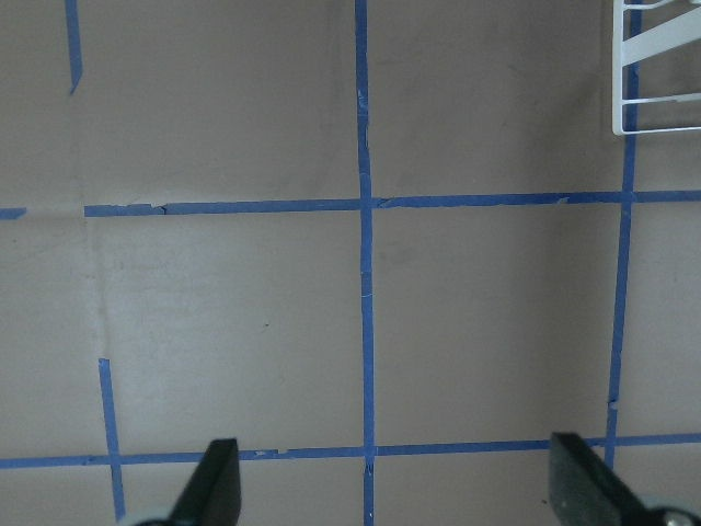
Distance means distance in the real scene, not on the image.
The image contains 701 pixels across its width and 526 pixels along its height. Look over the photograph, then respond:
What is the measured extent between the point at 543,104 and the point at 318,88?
0.199 m

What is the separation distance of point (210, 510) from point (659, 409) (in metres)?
0.514

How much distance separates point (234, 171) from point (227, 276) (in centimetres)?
9.6

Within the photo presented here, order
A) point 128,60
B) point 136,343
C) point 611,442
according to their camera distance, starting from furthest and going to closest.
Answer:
point 611,442 → point 136,343 → point 128,60

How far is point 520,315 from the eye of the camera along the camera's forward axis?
0.478 metres

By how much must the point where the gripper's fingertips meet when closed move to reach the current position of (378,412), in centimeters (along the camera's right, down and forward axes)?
(1.0, 8.8, 33.0)

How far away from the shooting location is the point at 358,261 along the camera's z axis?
0.465 m

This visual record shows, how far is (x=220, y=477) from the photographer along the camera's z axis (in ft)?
0.411

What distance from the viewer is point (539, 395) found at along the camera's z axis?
19.35 inches

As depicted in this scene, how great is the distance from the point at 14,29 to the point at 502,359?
1.710ft

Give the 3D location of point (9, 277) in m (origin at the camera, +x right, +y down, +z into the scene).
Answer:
(-0.316, 0.016, 0.458)

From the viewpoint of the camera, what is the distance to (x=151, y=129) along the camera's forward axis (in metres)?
0.441

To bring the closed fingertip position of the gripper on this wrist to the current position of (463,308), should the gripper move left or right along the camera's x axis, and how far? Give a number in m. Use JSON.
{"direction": "right", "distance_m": 0.090}

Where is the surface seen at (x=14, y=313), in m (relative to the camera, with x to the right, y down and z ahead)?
(-0.314, 0.050, 0.463)

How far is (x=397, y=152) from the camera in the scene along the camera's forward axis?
451mm

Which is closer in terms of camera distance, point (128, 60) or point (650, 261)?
point (128, 60)

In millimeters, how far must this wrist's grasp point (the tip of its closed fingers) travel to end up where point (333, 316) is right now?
315

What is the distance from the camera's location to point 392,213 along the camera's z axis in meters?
0.459

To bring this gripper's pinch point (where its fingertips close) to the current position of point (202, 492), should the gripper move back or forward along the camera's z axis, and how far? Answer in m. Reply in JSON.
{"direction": "back", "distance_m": 0.044}

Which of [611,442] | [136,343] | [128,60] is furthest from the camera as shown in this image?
[611,442]

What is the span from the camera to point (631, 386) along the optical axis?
1.618 ft

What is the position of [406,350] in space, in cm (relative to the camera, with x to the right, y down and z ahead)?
(4.7, 8.6, 48.0)

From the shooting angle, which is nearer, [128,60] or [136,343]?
[128,60]

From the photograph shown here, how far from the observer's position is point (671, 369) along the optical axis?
49.1cm

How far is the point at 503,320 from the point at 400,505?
0.213m

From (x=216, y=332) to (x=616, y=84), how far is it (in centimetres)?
42.2
